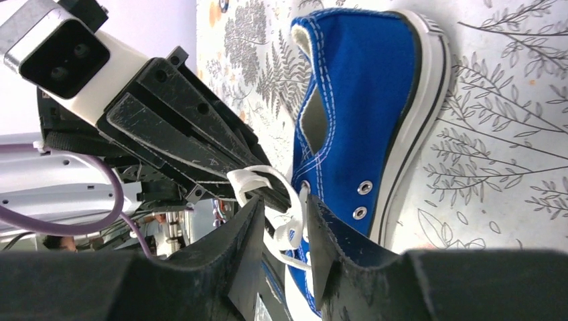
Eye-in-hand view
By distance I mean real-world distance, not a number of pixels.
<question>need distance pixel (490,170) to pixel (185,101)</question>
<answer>Approximately 17.0 centimeters.</answer>
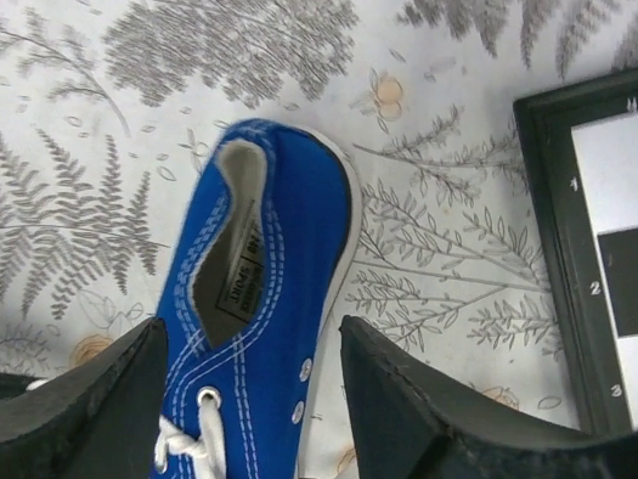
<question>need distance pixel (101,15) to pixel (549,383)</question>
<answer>Approximately 25.7 centimeters.</answer>
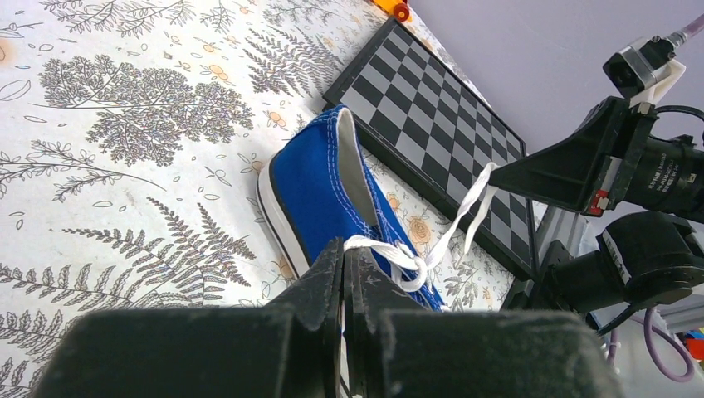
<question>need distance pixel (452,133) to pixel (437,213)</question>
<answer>Approximately 13.3 centimeters.</answer>
